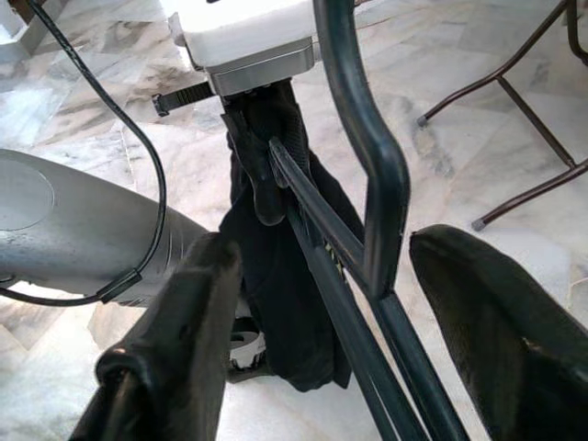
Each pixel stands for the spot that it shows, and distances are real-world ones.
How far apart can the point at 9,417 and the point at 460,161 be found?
1.239 metres

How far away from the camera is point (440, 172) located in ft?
3.246

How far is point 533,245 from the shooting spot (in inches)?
32.85

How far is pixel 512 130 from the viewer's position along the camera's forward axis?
1020 millimetres

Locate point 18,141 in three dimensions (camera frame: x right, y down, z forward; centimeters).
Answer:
(-107.7, -29.9, 142.5)

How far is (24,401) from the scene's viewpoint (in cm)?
80.5

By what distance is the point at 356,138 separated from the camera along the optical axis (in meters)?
0.063

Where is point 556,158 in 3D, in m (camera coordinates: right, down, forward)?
(0.685, -0.155, 0.944)

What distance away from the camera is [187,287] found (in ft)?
0.233

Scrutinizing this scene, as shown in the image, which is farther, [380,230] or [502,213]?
[502,213]

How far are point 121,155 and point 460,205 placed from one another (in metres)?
1.087

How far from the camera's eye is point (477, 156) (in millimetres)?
994

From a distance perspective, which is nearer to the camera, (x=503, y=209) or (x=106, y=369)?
(x=106, y=369)

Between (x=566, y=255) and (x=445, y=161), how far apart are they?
0.364 metres

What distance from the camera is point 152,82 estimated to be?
150.9 centimetres

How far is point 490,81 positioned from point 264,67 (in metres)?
1.045

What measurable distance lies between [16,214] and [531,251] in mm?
939

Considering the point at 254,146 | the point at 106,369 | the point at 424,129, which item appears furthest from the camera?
the point at 424,129

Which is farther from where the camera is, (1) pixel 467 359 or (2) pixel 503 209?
(2) pixel 503 209

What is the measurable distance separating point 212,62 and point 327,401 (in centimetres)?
71.5

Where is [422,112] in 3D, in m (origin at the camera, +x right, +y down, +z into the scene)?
(0.401, -0.328, 1.134)

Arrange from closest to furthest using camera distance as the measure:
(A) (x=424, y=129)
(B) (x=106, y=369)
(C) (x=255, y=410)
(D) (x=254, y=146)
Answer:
(B) (x=106, y=369) < (D) (x=254, y=146) < (C) (x=255, y=410) < (A) (x=424, y=129)

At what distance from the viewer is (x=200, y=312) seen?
2.63 inches
